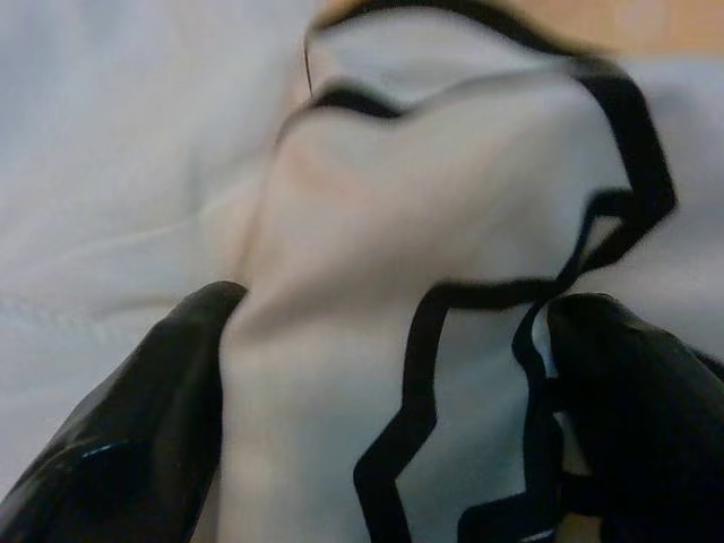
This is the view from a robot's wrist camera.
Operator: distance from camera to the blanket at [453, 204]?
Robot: 7.0 centimeters
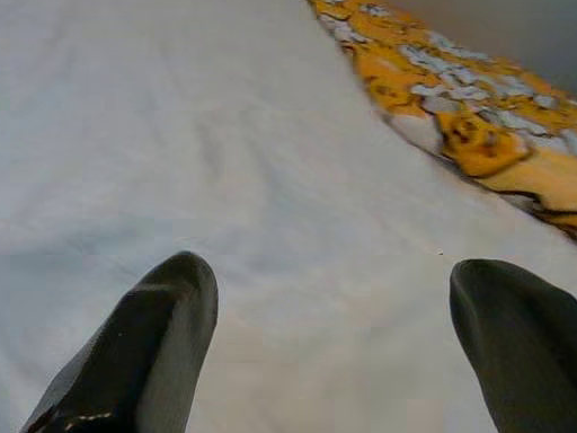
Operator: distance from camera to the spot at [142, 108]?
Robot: 37.4 centimeters
